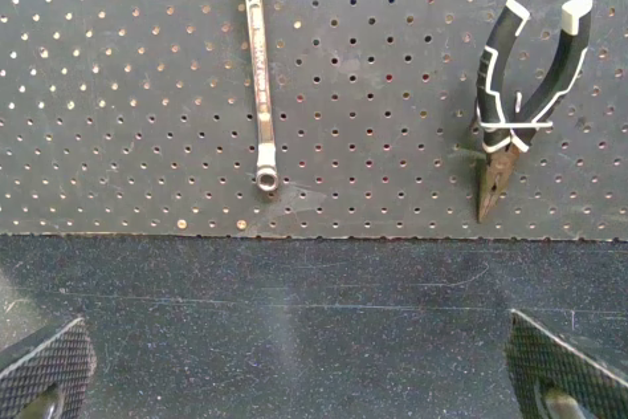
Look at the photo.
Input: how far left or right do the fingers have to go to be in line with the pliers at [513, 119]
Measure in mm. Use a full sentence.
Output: To line the gripper up with the pliers at [513, 119], it needs to move 141mm right.
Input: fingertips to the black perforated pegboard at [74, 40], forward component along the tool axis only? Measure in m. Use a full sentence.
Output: The forward offset of the black perforated pegboard at [74, 40] from the gripper's fingertips along the gripper's pointing direction is 0.255m.
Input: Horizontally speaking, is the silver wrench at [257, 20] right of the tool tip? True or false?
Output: False.
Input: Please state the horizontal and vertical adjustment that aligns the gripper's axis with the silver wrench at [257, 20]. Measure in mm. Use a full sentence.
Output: To center the silver wrench at [257, 20] on the tool axis, the gripper moves 36mm left and 41mm up.
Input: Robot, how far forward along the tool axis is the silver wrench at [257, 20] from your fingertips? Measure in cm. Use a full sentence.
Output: Along where the gripper points, the separation between its tips and the silver wrench at [257, 20] is 24.1cm.
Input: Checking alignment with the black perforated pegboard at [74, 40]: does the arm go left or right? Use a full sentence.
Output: Relative to my fingers, the black perforated pegboard at [74, 40] is on my left.
